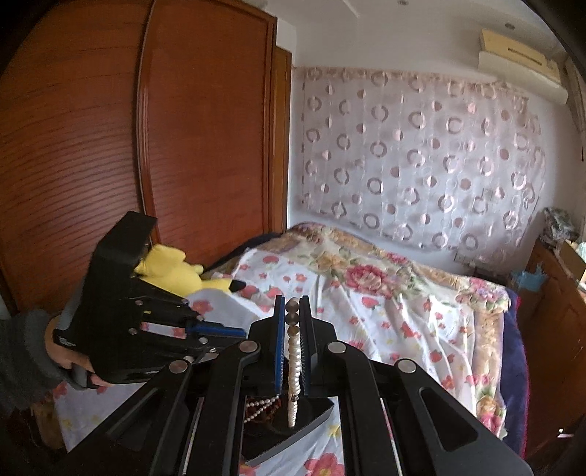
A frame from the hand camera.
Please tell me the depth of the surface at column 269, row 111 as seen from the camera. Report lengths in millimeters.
About 1082mm
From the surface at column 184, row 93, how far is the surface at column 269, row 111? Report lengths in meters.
About 0.526m
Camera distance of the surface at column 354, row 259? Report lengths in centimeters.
About 117.6cm
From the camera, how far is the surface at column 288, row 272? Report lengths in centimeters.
About 100.8cm
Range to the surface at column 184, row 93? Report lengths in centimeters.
About 67.6cm
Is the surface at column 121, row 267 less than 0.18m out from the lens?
Yep
